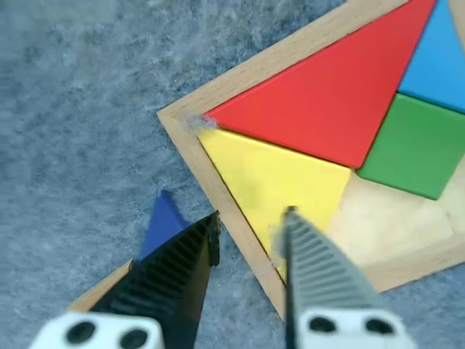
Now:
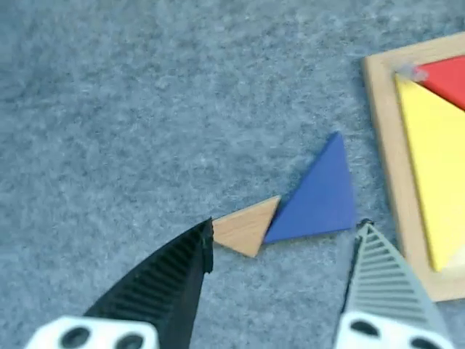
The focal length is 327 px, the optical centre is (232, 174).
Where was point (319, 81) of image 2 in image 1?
[128, 140]
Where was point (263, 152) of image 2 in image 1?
[104, 221]
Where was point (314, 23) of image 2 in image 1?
[99, 83]
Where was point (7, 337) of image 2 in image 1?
out of view
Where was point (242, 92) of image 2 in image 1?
[59, 171]
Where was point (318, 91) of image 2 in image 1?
[132, 151]
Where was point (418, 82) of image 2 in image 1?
[215, 127]
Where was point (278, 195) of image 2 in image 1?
[133, 258]
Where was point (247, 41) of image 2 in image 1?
[41, 119]
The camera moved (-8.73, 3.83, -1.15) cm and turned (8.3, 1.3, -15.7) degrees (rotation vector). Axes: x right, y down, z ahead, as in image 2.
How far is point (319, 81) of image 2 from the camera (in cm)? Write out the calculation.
In image 1: (128, 140)
Lens distortion: small
Without the rotation = (128, 140) rotated by (-8.3, -1.3, 15.7) degrees = (128, 159)
Shift in x = 128 − 319 = -191 px
Pixels from centre = 128 − 232 = -104 px
Depth = (focal length × move right − pixels from centre × move ahead) ÷ shift = (327 × (-8.73) − (-104) × (-1.15)) ÷ (-191) = (-2854.71 − 119.6) ÷ (-191) = -2974.31 ÷ (-191) = 15.6 cm
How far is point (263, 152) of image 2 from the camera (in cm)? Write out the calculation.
In image 1: (104, 221)
Lens distortion: small
Without the rotation = (104, 221) rotated by (-8.3, -1.3, 15.7) degrees = (77, 232)
Shift in x = 77 − 263 = -186 px
Pixels from centre = 77 − 232 = -155 px
Depth = (focal length × move right − pixels from centre × move ahead) ÷ shift = (327 × (-8.73) − (-155) × (-1.15)) ÷ (-186) = (-2854.71 − 178.25) ÷ (-186) = -3032.96 ÷ (-186) = 16.3 cm
